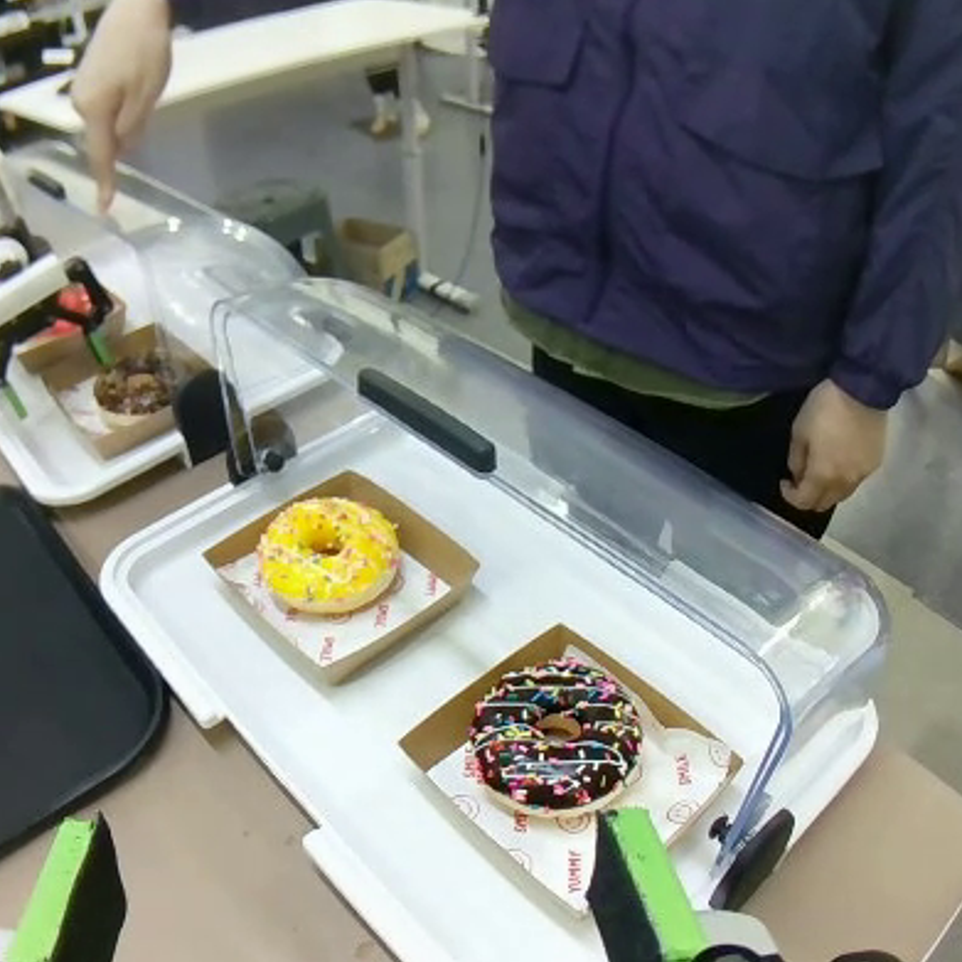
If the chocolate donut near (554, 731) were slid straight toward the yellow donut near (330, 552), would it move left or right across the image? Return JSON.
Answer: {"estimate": "left"}
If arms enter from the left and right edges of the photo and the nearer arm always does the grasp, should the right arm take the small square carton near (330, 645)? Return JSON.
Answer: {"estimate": "no"}
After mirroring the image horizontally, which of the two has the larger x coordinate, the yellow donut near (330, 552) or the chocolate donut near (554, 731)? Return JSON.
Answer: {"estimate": "the yellow donut"}
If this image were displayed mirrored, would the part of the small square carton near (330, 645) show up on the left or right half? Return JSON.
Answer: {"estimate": "right"}
